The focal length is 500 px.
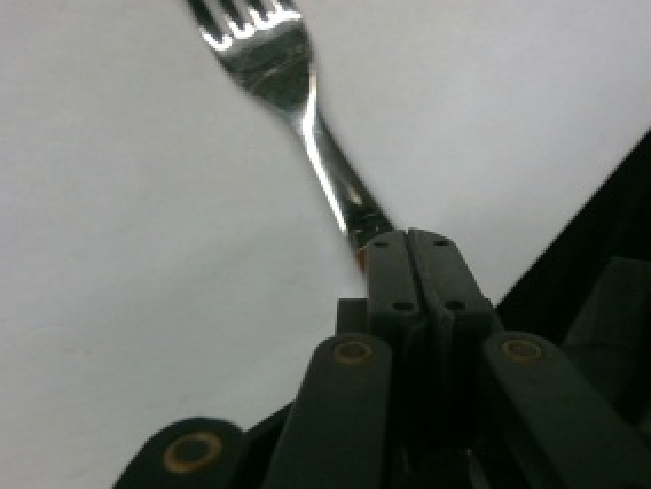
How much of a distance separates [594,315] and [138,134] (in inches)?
6.97

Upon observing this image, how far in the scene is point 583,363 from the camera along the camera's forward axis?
0.629 feet

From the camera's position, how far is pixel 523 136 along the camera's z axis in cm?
13.4

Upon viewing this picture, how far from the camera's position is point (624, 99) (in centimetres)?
13.4

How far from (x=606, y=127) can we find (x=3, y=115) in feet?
0.530

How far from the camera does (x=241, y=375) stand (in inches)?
5.29

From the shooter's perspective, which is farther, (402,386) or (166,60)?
(166,60)

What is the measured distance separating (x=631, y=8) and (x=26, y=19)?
0.164 metres

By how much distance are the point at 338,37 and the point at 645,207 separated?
0.145 m

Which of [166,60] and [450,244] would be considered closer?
[450,244]

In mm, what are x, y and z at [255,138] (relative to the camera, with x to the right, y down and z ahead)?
(-18, -28, 133)

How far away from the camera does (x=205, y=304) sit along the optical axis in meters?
0.134

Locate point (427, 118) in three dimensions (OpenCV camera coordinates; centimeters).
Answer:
(2.8, -3.4, 13.4)

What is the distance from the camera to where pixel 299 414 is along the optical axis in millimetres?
59

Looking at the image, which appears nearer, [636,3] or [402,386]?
[402,386]

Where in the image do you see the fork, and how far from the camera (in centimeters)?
(276, 65), 13.3 centimeters

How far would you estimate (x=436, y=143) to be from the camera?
134 millimetres

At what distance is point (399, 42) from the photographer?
133 millimetres
